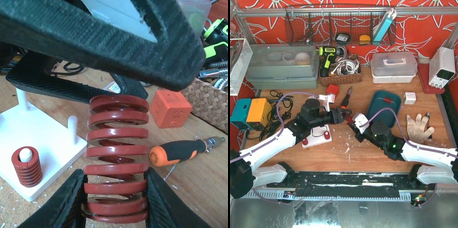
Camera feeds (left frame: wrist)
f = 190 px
Query: Depth reading at the orange-handled screwdriver located at (182, 149)?
a. 31 cm b. 138 cm c. 66 cm
Result: a. 31 cm
Query: From the camera, how far is the white base plate located at (34, 135)?
a. 31 cm b. 66 cm
Result: a. 31 cm
Query: Depth reading at the orange cube located at (172, 108)?
a. 20 cm b. 36 cm
Result: b. 36 cm
Query: How far from the camera would you say the large red spring located at (116, 156) is?
a. 27 cm b. 12 cm c. 18 cm d. 8 cm
Result: d. 8 cm
Query: Figure out the depth difference between the bare peg located at (72, 126) and the closer point (157, 192)
a. 20 cm b. 30 cm
Result: a. 20 cm
